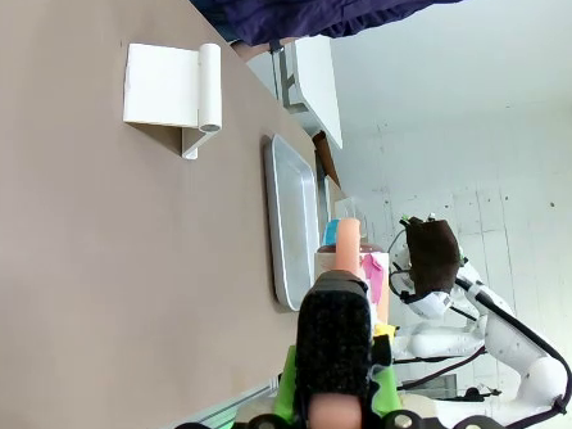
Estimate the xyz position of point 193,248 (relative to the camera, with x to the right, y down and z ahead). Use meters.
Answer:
(-0.120, 0.044, 0.592)

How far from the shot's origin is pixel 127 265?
462 millimetres

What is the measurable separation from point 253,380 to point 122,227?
361 mm

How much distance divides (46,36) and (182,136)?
250 mm

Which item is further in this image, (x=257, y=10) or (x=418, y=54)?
(x=418, y=54)

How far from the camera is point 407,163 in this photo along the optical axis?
3641 mm

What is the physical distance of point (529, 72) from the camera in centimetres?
286.1

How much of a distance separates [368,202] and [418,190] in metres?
0.41

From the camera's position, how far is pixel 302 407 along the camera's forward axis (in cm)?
10.6

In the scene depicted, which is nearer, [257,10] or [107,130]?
[107,130]

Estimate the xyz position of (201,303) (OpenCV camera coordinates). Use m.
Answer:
(-0.109, 0.115, 0.590)

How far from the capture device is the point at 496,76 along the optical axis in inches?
116.22

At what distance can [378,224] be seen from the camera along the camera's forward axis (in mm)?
3655

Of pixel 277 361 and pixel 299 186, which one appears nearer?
pixel 277 361

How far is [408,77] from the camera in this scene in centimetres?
309.8

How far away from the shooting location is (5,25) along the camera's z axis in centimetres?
32.6

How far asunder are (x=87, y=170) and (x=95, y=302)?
0.13m

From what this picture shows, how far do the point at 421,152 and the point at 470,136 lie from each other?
16.55 inches

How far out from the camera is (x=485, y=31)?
2545 millimetres

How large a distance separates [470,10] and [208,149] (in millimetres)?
2345

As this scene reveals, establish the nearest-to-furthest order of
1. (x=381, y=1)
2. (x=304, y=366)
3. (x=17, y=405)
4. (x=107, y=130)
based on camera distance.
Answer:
(x=304, y=366), (x=17, y=405), (x=107, y=130), (x=381, y=1)

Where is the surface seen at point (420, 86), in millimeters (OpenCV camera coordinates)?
(967, -928, 3193)

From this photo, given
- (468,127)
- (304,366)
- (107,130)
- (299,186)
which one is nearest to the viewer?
(304,366)
